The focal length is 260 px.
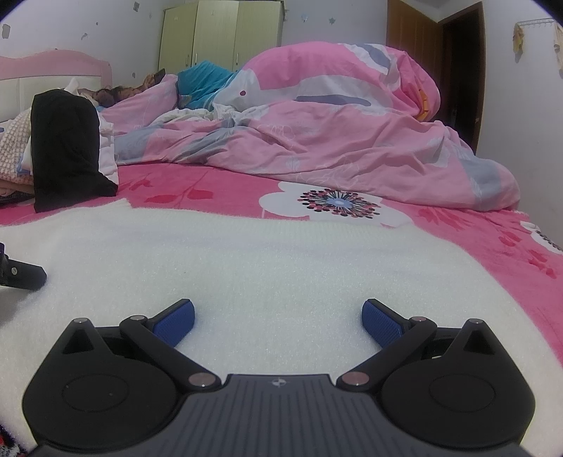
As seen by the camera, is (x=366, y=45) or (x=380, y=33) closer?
(x=366, y=45)

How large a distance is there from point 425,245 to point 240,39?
2.242 m

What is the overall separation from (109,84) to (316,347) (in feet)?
5.950

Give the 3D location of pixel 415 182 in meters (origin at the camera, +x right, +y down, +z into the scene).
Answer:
(0.275, -0.119, 0.476)

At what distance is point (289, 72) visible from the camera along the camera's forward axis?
0.749 meters

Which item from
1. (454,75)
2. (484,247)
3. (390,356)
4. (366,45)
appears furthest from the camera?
(454,75)

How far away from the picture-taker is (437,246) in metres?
0.214

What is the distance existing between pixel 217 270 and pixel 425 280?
14.4 centimetres

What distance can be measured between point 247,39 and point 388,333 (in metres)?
2.324

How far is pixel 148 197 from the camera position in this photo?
0.388m

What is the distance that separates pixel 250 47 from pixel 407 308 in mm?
2276

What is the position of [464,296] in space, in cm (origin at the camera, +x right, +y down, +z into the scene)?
(12.7, 3.8, 14.6)

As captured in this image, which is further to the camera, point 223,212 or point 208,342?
point 223,212

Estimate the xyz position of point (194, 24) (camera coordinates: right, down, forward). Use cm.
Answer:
(-70.5, -179.6, 154.4)

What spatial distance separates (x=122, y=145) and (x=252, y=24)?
1.842 meters

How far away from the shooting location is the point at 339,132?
22.41 inches

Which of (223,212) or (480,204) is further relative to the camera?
(480,204)

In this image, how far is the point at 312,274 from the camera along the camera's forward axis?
169 millimetres

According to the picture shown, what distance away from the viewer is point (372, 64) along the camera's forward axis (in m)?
0.691

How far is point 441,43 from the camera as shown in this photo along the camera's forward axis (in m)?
1.679

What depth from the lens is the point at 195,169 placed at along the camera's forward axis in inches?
21.55

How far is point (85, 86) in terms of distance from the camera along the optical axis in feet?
3.162

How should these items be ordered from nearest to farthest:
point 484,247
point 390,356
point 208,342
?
point 390,356 → point 208,342 → point 484,247
